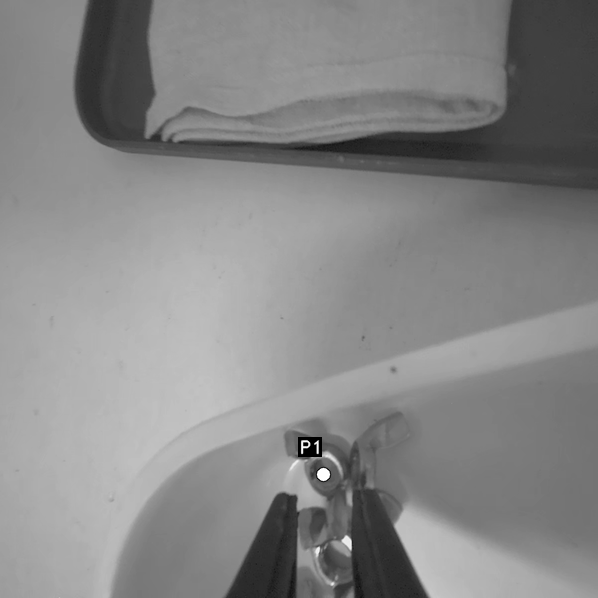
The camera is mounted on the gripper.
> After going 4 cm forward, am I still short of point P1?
nope
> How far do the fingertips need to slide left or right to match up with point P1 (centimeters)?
0.7 cm to the right
